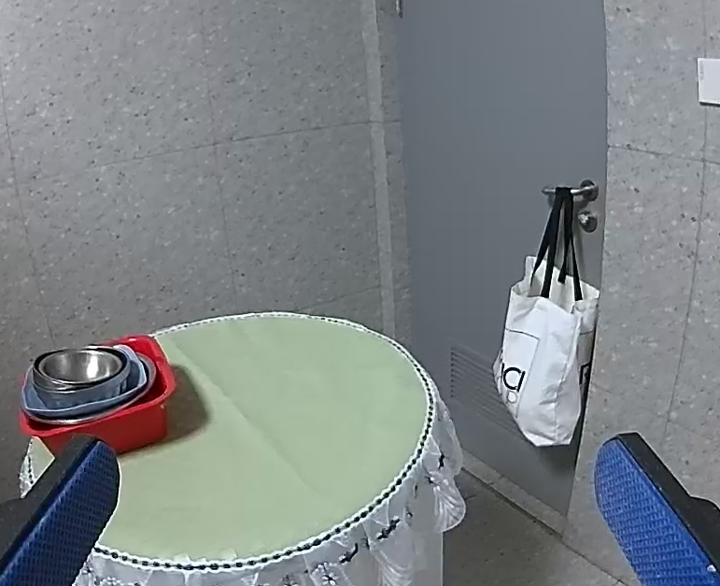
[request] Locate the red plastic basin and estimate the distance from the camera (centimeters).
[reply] (x=123, y=420), 59.4 cm
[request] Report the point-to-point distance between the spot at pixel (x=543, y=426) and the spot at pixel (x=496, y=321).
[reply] 37.4 cm
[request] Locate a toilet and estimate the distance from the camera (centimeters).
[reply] not in the image
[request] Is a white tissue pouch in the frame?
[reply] no
